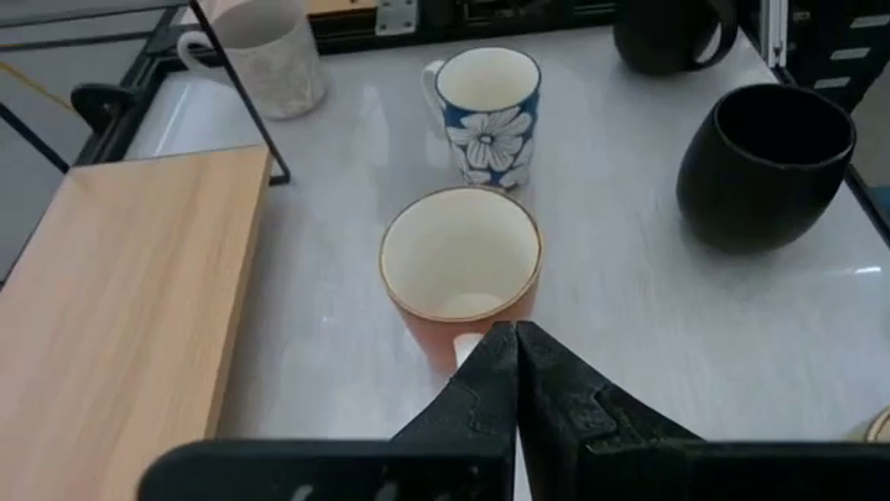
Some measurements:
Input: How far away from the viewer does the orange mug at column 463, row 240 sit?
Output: Roughly 0.294 meters
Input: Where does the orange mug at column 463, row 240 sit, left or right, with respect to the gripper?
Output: Left
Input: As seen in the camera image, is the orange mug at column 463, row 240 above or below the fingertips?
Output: Above
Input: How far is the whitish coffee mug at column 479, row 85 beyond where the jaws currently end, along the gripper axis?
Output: Roughly 0.307 meters
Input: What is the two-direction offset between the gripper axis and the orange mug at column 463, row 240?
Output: 0.016 meters to the left, then 0.029 meters down
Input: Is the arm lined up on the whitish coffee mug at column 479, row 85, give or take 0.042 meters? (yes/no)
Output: No
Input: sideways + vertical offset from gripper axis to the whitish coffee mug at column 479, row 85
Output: 0.006 meters to the left, then 0.064 meters up
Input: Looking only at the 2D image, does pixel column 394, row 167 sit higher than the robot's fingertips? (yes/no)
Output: Yes
